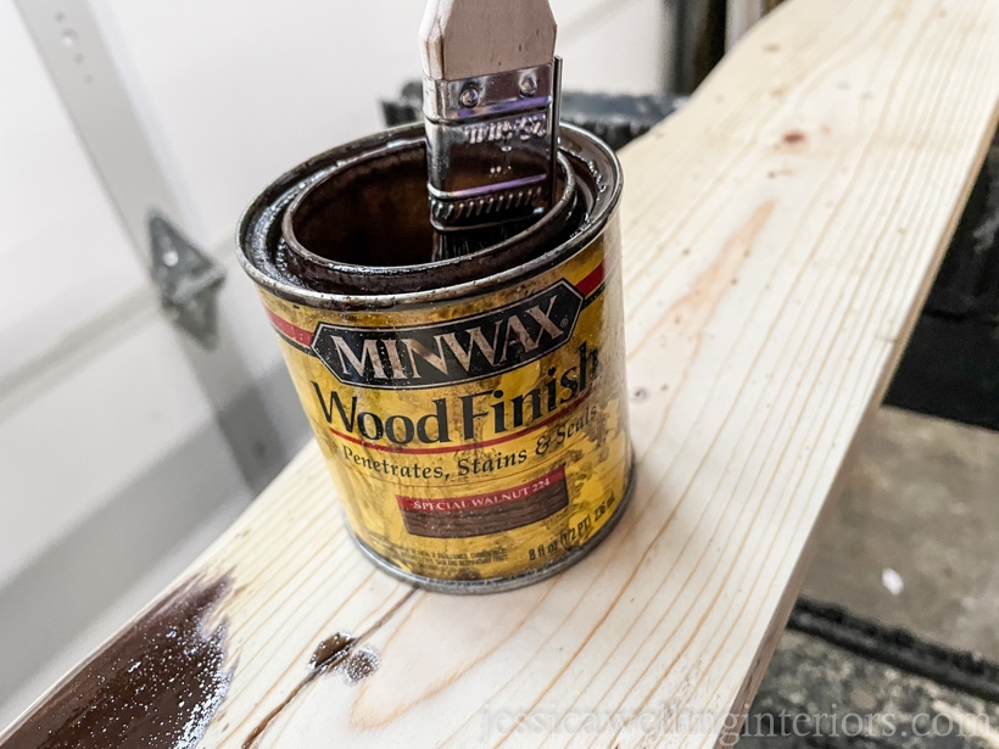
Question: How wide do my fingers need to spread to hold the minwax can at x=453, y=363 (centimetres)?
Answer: approximately 6.8 centimetres

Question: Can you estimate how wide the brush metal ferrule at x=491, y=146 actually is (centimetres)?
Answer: approximately 2.6 centimetres

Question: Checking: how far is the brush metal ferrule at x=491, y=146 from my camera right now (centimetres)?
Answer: approximately 21.2 centimetres

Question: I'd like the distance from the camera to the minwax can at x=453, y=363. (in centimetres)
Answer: approximately 20.8 centimetres

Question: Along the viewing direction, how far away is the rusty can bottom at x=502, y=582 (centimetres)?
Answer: approximately 25.1 centimetres

